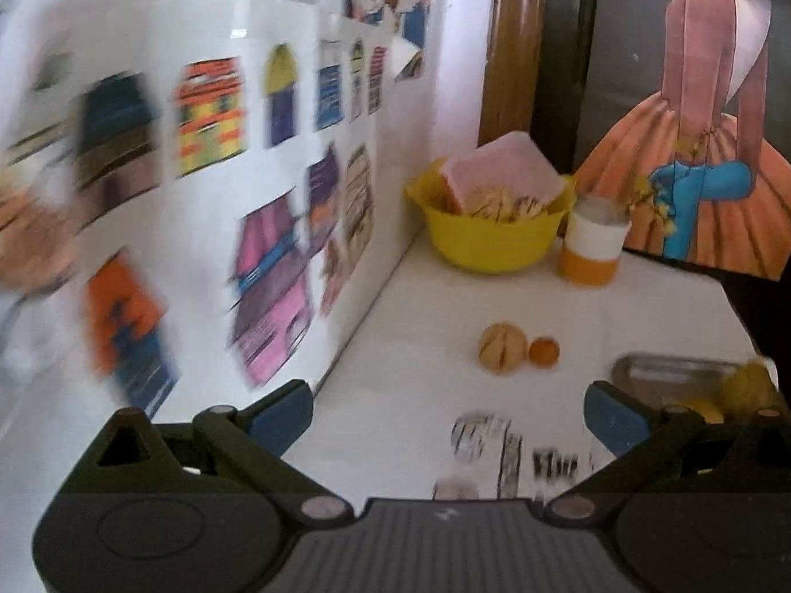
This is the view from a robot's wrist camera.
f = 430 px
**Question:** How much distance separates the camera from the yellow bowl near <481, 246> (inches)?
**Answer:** 19.3

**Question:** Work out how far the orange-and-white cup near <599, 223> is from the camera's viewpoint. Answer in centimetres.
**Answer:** 48.8

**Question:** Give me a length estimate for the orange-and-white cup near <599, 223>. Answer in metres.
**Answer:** 0.114

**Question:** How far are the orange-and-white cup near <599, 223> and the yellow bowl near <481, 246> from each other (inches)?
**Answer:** 5.8

